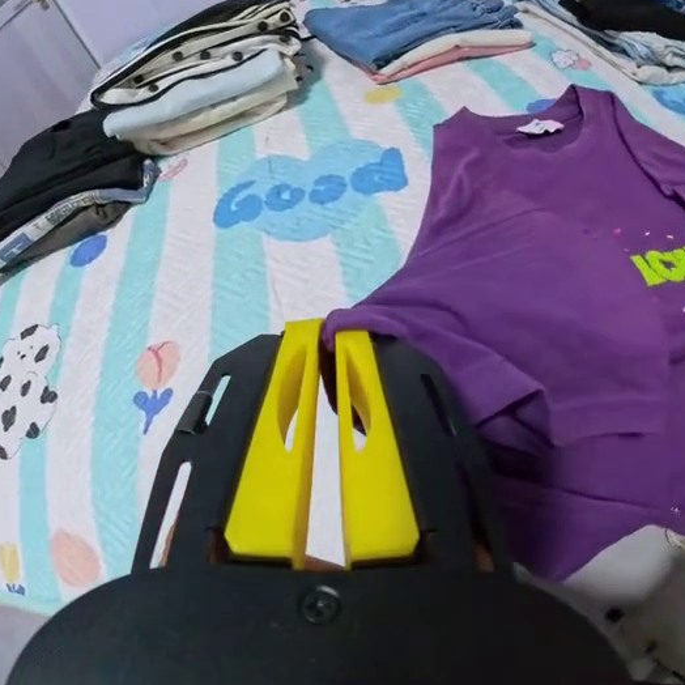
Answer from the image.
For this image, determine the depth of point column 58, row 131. ~58.5 cm
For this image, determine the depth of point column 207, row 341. ~42.5 cm
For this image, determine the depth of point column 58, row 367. ~45.9 cm
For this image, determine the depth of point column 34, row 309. ~53.4 cm
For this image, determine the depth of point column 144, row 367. ~42.5 cm
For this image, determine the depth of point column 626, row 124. ~41.6 cm
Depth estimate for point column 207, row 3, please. ~115.0 cm
